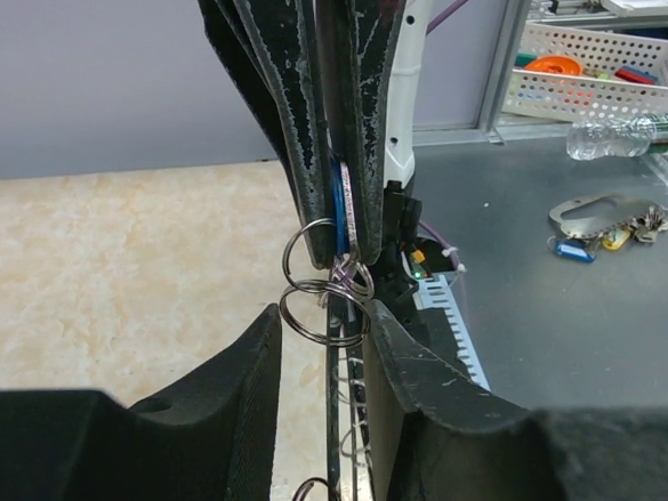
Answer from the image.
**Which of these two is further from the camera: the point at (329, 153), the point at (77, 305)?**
the point at (77, 305)

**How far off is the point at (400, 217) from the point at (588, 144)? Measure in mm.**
446 mm

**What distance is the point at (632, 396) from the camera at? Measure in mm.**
484 mm

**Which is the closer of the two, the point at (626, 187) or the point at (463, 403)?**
the point at (463, 403)

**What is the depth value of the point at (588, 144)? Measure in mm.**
758 mm

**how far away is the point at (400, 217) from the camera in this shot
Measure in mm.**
483 mm

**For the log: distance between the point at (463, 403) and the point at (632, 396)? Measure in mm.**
508 mm

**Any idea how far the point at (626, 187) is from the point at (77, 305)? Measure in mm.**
756 mm

